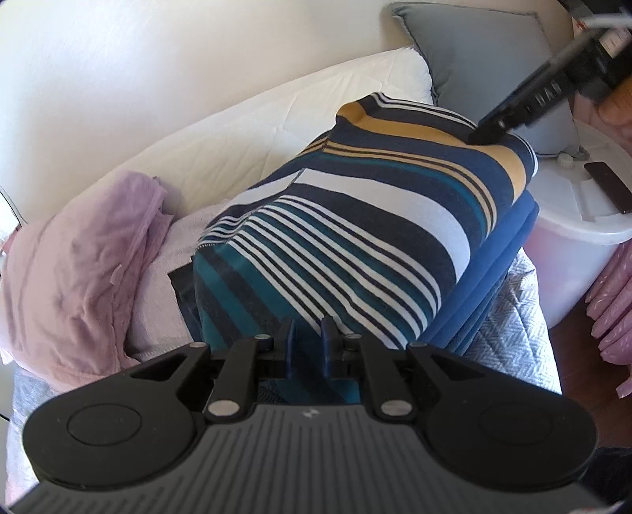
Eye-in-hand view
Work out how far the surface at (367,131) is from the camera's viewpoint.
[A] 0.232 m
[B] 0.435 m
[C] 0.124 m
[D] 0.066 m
A
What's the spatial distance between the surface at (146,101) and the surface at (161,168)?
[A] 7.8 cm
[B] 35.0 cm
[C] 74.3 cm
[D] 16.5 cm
D
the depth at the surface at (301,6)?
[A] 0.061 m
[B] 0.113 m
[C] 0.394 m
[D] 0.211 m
C
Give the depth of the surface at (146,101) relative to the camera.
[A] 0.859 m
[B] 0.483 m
B
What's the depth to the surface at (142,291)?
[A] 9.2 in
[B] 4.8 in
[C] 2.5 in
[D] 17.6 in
D
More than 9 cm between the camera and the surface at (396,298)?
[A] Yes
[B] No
A
